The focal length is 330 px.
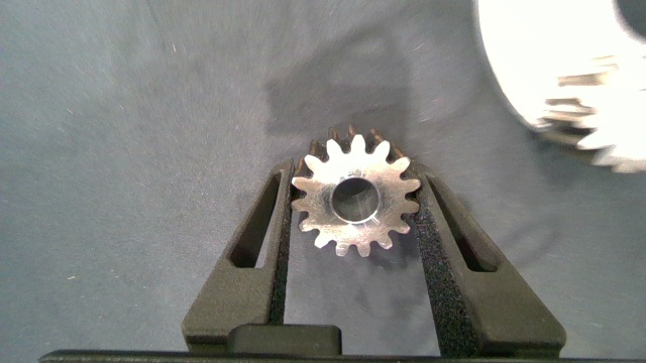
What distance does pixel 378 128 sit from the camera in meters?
0.15

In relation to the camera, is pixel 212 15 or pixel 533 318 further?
pixel 212 15

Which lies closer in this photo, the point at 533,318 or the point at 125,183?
the point at 533,318

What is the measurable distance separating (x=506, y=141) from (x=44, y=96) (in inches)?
8.34

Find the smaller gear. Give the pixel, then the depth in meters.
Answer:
[355,200], 0.117 meters

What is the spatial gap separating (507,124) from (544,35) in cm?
3.8

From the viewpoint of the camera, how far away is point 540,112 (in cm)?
13.5

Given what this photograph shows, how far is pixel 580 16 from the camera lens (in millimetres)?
128

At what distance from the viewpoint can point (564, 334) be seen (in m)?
0.06

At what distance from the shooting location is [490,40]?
131mm

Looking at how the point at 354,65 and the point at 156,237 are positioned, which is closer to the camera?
the point at 354,65

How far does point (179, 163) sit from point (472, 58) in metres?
0.14

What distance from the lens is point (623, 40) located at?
13.1cm

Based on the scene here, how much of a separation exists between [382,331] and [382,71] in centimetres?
13.4

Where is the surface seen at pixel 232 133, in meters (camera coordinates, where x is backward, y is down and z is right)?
(-0.150, -0.022, -0.041)

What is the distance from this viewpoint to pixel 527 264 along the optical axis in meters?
0.17

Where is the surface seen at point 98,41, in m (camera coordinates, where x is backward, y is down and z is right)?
(-0.141, -0.061, -0.097)

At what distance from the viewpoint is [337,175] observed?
0.10m
